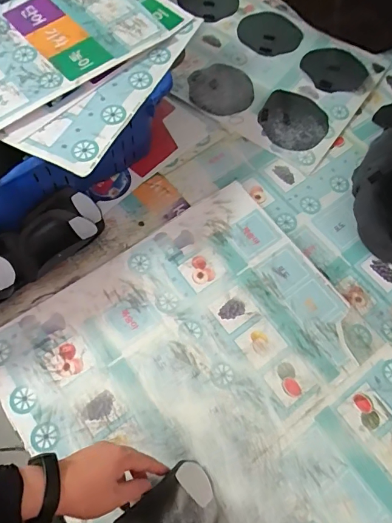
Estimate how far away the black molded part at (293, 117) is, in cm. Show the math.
Opposite edges: (257, 120), (328, 120)
True span ≈ 15.1 cm
Span in the image = 328 − 257 = 71 px
Focal length ≈ 400 px
Distance = focal length × true span / span in the image = 400 × 15.1 / 71 = 85.1 cm
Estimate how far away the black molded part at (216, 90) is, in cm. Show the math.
Opposite edges: (188, 90), (253, 90)
True span ≈ 14.3 cm
Span in the image = 253 − 188 = 65 px
Distance = focal length × true span / span in the image = 400 × 14.3 / 65 = 88.0 cm
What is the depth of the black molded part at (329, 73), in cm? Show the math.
Opposite edges: (303, 71), (366, 68)
True span ≈ 14.4 cm
Span in the image = √((366 − 303)² + (71 − 68)²) = 63 px
Distance = focal length × true span / span in the image = 400 × 14.4 / 63 = 91.4 cm
